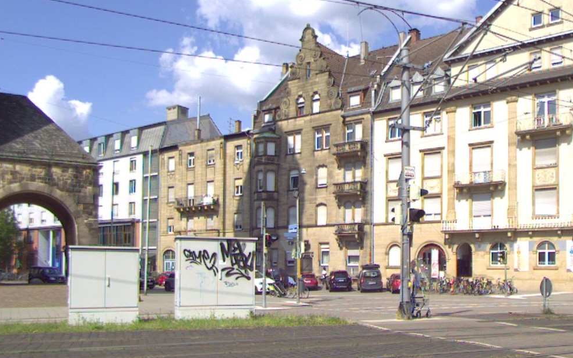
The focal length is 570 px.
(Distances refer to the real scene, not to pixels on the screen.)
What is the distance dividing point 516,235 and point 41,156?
33.0 meters

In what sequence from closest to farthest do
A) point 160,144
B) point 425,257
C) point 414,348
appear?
point 414,348, point 425,257, point 160,144

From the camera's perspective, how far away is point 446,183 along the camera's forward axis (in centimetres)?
4719

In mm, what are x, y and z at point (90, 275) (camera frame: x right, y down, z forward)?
(-4608, 2202, 13701)

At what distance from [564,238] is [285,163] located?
27.8m

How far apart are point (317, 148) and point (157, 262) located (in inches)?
1036

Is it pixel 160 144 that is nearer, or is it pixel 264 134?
pixel 264 134

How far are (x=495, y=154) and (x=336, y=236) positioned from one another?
1594 cm

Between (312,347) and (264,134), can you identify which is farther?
(264,134)

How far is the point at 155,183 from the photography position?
2819 inches

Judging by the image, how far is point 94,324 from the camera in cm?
1273

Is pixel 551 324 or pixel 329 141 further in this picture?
pixel 329 141

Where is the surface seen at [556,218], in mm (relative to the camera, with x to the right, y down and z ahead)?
(19824, 2753, 40897)

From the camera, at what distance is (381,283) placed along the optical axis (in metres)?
47.2

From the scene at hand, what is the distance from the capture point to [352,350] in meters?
9.16

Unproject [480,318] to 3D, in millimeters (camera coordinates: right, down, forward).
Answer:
(5212, 3568, 14794)

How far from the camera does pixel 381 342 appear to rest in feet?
33.1

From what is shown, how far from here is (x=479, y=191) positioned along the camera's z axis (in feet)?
149

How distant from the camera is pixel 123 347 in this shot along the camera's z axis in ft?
31.5

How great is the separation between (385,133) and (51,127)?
94.2 ft

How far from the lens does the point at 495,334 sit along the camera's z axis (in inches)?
440

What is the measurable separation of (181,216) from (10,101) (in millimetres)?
35123

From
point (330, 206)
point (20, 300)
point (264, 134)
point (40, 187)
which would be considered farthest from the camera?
point (264, 134)
